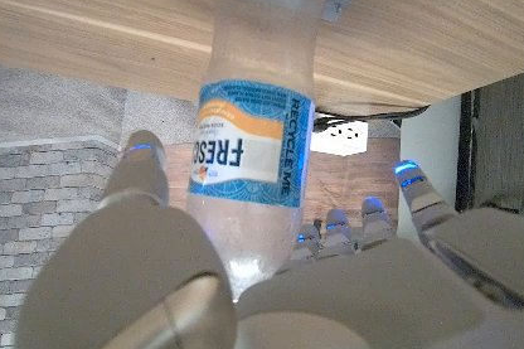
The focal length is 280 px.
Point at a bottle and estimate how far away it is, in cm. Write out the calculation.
Position in the image: (257, 108)
Edge pixels: (199, 113), (311, 126)
Size in the image = √((311 - 199)² + (126 - 113)²) = 113 px
Actual size ≈ 5.6 cm
Distance = focal length × actual size / size in the image = 280 × 5.6 / 113 = 13.9 cm
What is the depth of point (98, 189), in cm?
46.1
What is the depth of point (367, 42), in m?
0.254
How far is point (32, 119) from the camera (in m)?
0.426
